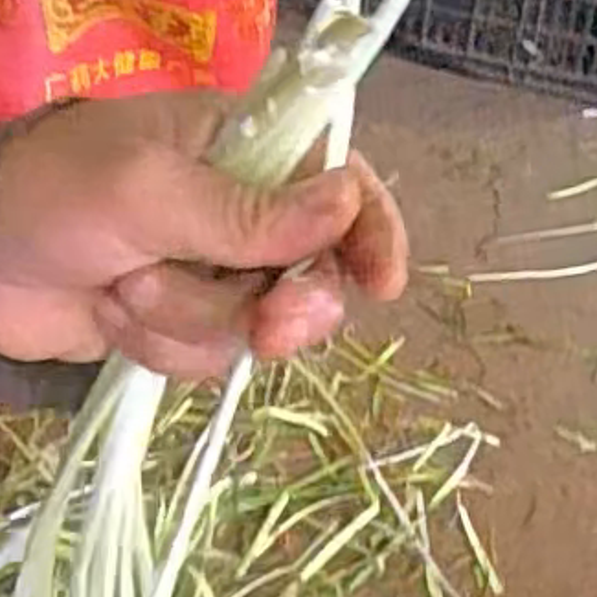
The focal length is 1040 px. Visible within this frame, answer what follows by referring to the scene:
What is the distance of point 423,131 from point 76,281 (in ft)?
3.269

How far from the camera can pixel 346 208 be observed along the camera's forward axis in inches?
9.43

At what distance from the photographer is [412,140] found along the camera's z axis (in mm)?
1203

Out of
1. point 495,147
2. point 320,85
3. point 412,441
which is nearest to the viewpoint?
point 320,85

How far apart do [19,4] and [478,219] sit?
0.571 meters

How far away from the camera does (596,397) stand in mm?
880

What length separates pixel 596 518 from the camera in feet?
2.549

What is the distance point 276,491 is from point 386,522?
8.4 cm

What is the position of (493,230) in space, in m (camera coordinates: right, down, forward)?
(0.204, -0.071, 1.073)

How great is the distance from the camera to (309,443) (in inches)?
32.00

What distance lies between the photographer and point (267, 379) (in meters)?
0.866

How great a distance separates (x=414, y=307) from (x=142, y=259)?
2.343 feet

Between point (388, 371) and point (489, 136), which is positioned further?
point (489, 136)

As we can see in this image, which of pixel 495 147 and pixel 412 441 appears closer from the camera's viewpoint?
pixel 412 441

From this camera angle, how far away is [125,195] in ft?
0.800

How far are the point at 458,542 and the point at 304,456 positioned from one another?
0.134 meters

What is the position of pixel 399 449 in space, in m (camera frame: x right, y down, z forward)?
(0.080, 0.119, 0.816)

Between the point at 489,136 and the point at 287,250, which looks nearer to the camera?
the point at 287,250

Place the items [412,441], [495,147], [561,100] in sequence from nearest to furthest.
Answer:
1. [412,441]
2. [495,147]
3. [561,100]

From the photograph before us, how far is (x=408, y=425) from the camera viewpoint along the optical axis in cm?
83.6

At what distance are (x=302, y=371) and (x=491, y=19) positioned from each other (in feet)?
2.218

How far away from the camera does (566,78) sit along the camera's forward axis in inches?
52.36

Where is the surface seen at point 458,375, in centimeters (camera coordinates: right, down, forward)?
(13.7, 6.6, 88.3)
